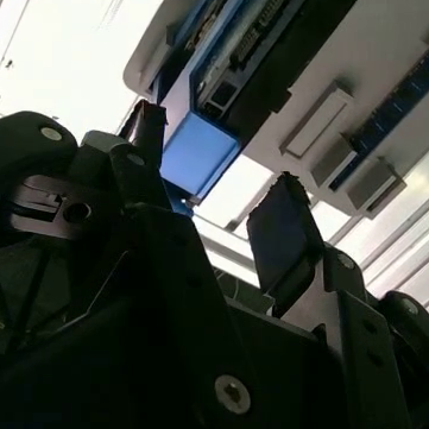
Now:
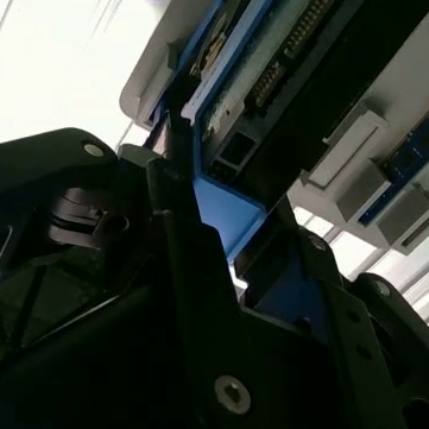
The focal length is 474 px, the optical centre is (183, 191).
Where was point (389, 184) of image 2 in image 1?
[355, 154]
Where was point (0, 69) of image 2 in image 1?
[22, 52]
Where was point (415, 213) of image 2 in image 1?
[378, 180]
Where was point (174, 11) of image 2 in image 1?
out of view
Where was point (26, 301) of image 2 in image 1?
[30, 289]
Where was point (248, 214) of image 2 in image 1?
[227, 143]
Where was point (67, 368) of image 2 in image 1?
on the gripper
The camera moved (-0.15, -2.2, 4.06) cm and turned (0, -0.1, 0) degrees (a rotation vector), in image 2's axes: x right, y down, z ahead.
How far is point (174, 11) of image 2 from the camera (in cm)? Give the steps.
Same point in image 1: out of view, so can't triangulate
Depth ≈ 24.2 cm
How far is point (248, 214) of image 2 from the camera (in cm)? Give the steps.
Same point in image 1: (227, 143)
Lens distortion: small
With the camera's turn undone = (227, 143) rotated by (0, 0.1, 0) degrees = (228, 143)
Parallax in y = 143 - 214 = -71 px
Pixels from centre = 143 - 191 = -48 px
Depth = (focal length · move down - pixels from centre · move ahead) / parallax = (474 · (-2.2) - (-48) · 4.06) / (-71) = (-1042.8 - (-194.88)) / (-71) = -847.92 / (-71) = 11.9 cm
